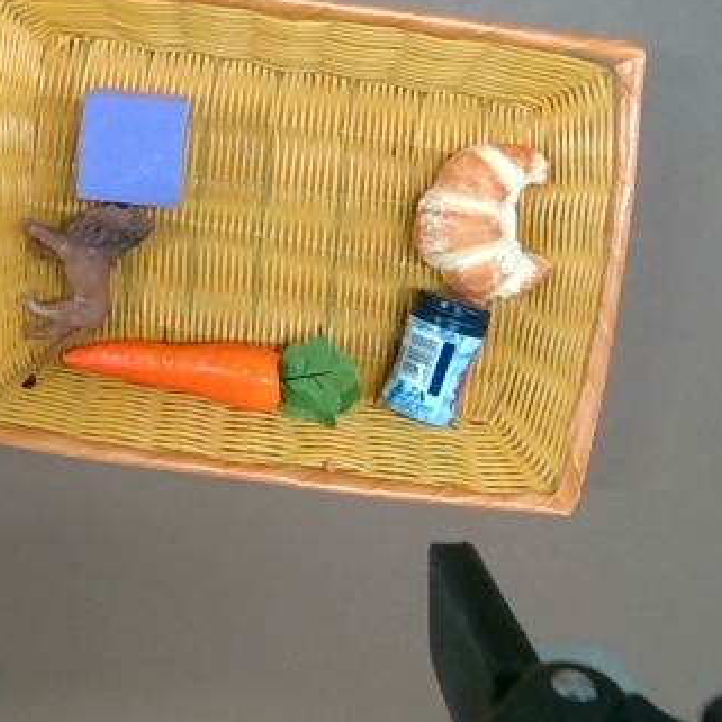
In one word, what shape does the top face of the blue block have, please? Square
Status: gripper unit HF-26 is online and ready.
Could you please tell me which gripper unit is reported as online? Unit HF-26
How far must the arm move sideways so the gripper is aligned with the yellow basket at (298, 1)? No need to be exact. Right by 0.05m.
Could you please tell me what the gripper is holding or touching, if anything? The gripper does not appear to be holding or touching anything.
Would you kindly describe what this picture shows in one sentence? A woven yellow basket on a grey surface holds a blue block, a brown toy lion, a carrot, a croissant and a small container with a black lid, with part of a black gripper visible below.
